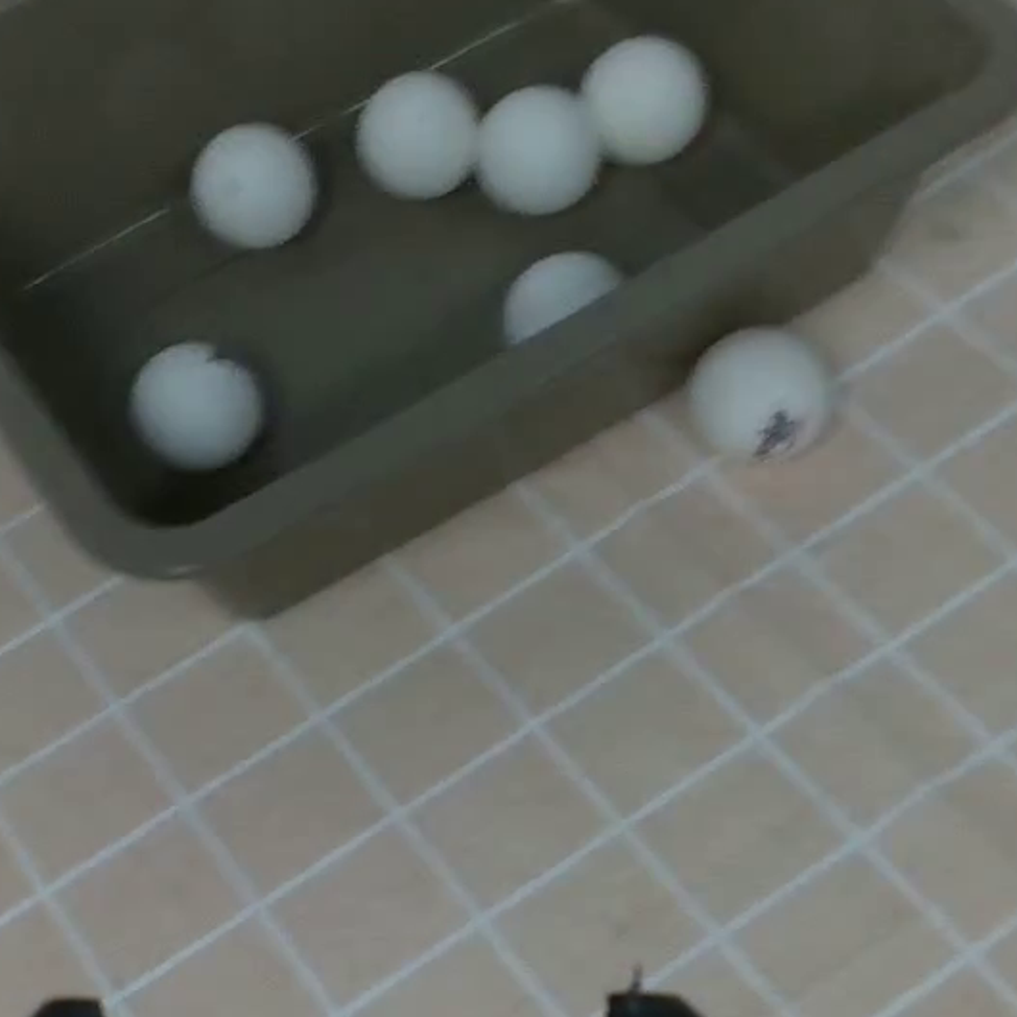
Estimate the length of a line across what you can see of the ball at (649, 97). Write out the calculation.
Real size ≈ 3.7 cm
Edge pixels: (593, 120), (702, 77)
Apparent size = √((702 − 593)² + (120 − 77)²) = 117 px
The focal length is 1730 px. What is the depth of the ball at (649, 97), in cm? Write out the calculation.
Depth = focal length × real size ÷ apparent size = 1730 × 3.7 ÷ 117 = 54.7 cm
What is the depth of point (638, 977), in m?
0.456
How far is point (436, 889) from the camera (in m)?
0.476
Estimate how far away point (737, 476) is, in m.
0.526
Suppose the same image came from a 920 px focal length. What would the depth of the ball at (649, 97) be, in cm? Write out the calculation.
Depth = focal length × real size ÷ apparent size = 920 × 3.7 ÷ 117 = 29.1 cm
